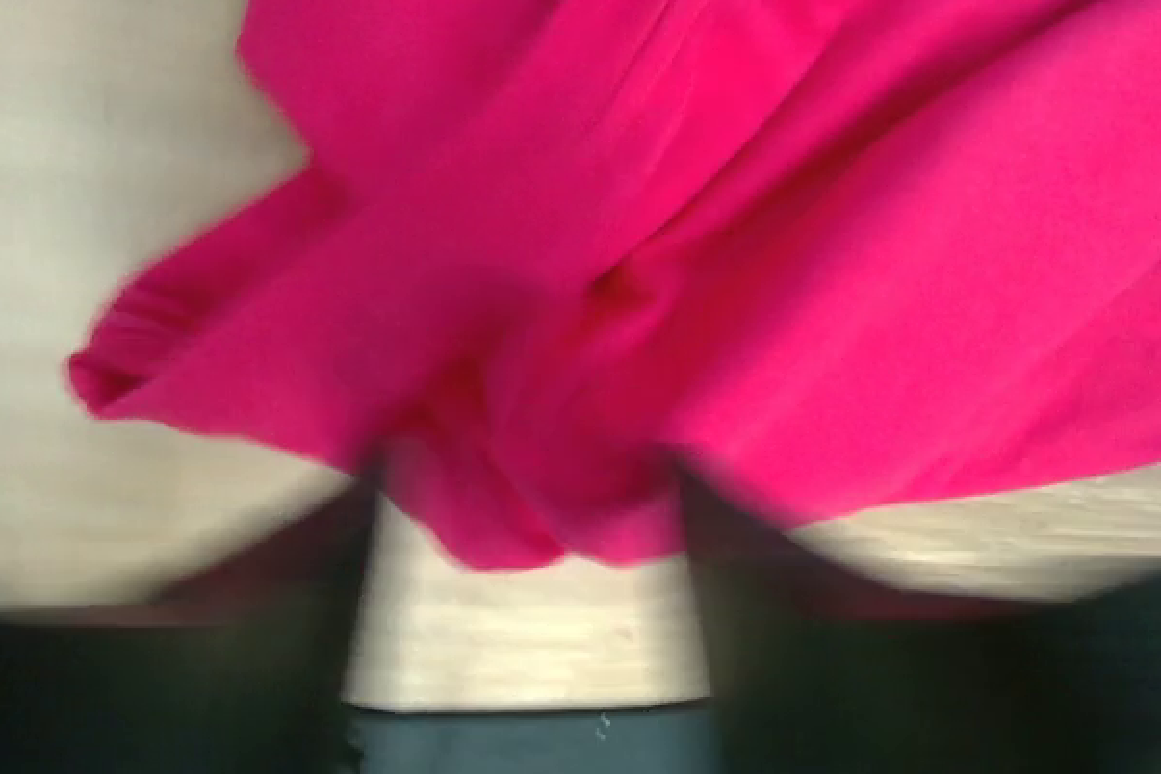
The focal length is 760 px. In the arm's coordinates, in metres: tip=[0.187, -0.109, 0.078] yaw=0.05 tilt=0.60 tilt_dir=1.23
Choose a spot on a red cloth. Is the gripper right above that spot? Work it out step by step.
Red cloth: pixel (776, 185)
Going straight down, the gripper lands at: (487, 376)
Error right in the picture ≈ 0.079 m
Error up in the picture ≈ 0.046 m
Picture right, in the arm's axes = (cos(yaw), sin(yaw)) = (cos(0.05), sin(0.05)) = (0.999, 0.050)
Picture up, in the arm's axes = (-sin(yaw), cos(yaw)) = (-0.050, 0.999)
Move = error right × picture right + error up × picture up = 0.079 × (0.999, 0.050) + 0.046 × (-0.050, 0.999) = (0.077, 0.050) m
Goal = tip + move = (0.187, -0.109) + (0.077, 0.050) = (0.264, -0.059) m
Length of the move = √(0.077² + 0.050²) = 0.092 m
Lined up (within 0.02 m)? 0.092 ≥ 0.02, so no
